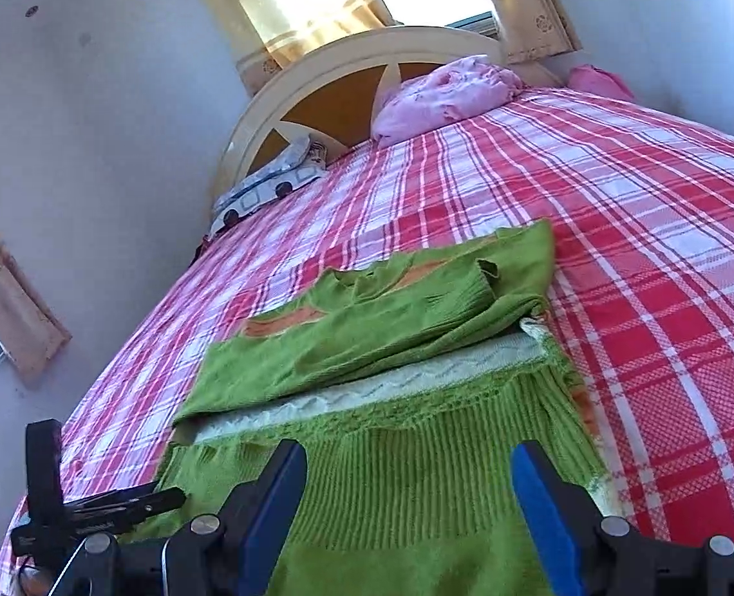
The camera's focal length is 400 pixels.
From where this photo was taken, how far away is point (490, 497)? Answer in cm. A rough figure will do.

17 cm.

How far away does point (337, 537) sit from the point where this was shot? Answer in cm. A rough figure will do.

19 cm.

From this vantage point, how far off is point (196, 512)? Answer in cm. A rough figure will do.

27 cm.

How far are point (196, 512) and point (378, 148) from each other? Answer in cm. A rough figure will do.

143 cm.

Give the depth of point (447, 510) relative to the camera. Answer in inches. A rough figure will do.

7 in.

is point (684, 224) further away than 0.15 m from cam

Yep.

